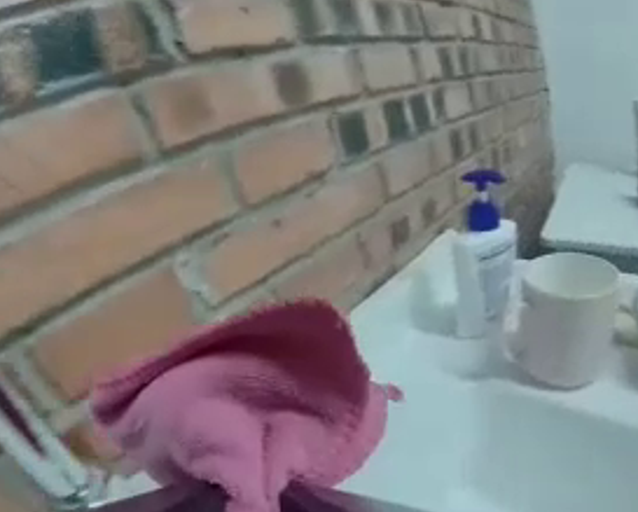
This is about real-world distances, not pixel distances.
Between the spot at pixel (185,272) and the spot at pixel (403,482), what's the distance? Roughly is fine. Reply in plain English.
That's roughly 234 mm.
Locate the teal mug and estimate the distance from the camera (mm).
The camera can't see the teal mug from here.
Determine the distance from the soap bottle at (484,258) to the spot at pixel (185,127). Roughly is fine. Reply in plain English.
Estimated: 283 mm.
At which pixel can you see the white mug, and how far away, in mm?
(569,316), 251 mm
